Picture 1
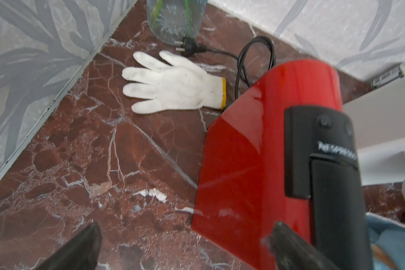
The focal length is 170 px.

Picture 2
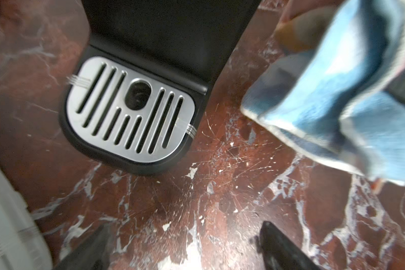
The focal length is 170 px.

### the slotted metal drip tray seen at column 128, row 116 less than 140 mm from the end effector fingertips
Yes

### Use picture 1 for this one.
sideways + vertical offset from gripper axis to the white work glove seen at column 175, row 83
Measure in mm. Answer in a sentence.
Slide 21 mm left and 18 mm up.

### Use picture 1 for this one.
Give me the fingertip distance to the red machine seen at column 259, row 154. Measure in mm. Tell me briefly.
My estimate: 105 mm.

